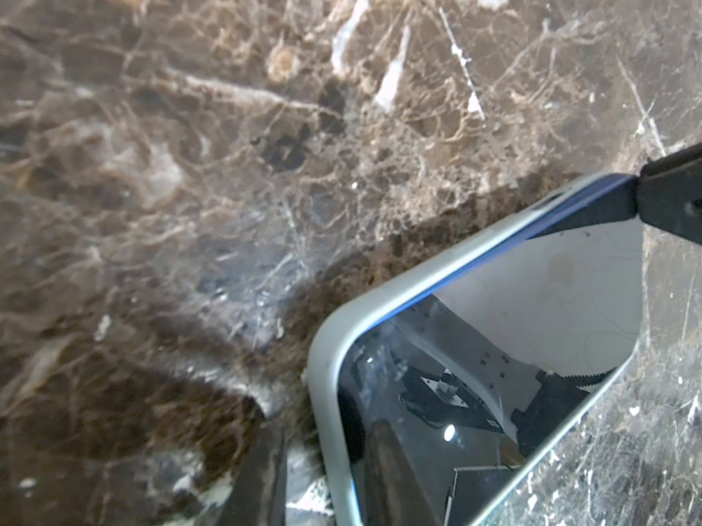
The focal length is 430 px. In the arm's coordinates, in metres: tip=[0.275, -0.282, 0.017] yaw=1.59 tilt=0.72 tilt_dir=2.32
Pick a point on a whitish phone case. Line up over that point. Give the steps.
Whitish phone case: pixel (329, 352)
Where the gripper would land: (320, 452)
Offset right in the image: about 0.002 m
Offset up in the image: about 0.020 m
Image right, in the arm's axes = (cos(yaw), sin(yaw)) = (cos(1.59), sin(1.59)) = (-0.019, 1.000)
Image up, in the arm's axes = (-sin(yaw), cos(yaw)) = (-1.000, -0.019)
Move = offset right * image right + offset up * image up = 0.002 * (-0.019, 1.000) + 0.020 * (-1.000, -0.019) = (-0.020, 0.002) m
Goal = tip + move = (0.275, -0.282) + (-0.020, 0.002) = (0.255, -0.280) m
Length of the move = sqrt((-0.020)^2 + 0.002^2) = 0.02010 m
Lined up already (within 0.02 m)? 0.02010 >= 0.02, so no
